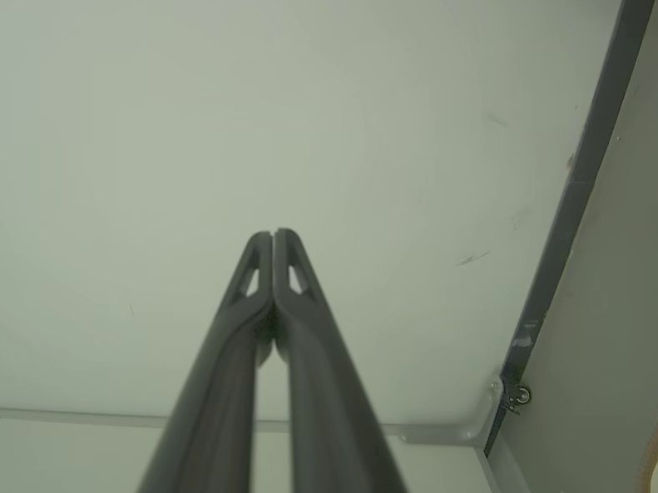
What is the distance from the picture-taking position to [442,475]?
3.395 feet

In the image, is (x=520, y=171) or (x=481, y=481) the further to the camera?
(x=481, y=481)

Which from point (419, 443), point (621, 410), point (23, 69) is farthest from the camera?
point (419, 443)

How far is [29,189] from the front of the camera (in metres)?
0.697

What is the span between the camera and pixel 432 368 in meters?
1.049

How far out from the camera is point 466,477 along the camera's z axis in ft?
3.405

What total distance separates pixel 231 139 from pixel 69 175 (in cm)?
31.2

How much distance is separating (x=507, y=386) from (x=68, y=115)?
110.0 cm

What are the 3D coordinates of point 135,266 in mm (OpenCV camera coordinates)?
(-403, 40, 806)

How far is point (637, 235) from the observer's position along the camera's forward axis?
0.753 meters

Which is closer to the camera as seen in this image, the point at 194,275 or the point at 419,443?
the point at 194,275

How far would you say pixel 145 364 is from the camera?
935mm

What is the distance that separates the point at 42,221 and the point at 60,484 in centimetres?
60.8

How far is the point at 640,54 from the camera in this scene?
0.736 meters

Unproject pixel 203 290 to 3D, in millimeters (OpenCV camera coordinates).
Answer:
(-270, 94, 858)

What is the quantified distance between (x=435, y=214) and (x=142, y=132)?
56.3cm

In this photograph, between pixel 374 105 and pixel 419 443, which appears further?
pixel 419 443

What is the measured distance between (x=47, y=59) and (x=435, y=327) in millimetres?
922

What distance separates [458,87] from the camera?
724 mm

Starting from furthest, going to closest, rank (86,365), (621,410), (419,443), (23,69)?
1. (419,443)
2. (86,365)
3. (621,410)
4. (23,69)

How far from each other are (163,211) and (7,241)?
340 mm

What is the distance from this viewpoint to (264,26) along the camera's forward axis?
635 millimetres

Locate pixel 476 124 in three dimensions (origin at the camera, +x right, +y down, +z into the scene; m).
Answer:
(0.244, -0.207, 0.759)
